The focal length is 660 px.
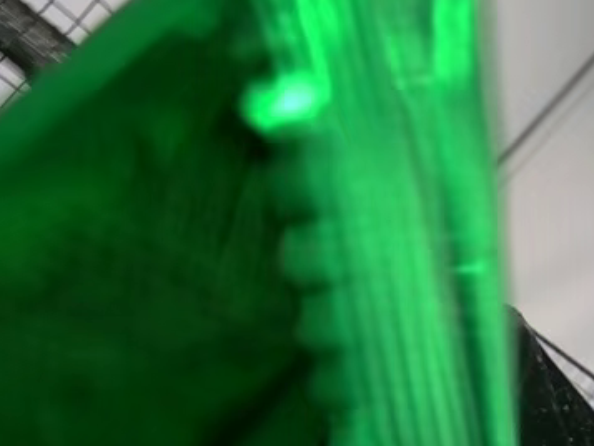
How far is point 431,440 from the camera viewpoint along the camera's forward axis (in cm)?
6.3

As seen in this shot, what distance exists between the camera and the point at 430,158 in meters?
0.064

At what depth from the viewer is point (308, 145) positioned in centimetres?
6.3

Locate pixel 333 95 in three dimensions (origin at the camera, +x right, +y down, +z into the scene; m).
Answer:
(0.004, -0.012, 0.062)

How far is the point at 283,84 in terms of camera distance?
0.062 m

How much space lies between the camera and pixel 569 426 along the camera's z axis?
68 mm

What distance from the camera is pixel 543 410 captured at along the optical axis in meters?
0.070

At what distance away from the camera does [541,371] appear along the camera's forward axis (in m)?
0.075

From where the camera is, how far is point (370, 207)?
0.063m

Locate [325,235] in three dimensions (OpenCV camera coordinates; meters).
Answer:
(0.003, 0.001, 0.065)

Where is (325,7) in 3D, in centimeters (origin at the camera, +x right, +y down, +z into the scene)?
(0.3, -1.9, 6.0)

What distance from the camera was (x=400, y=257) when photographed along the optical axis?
6.4 cm
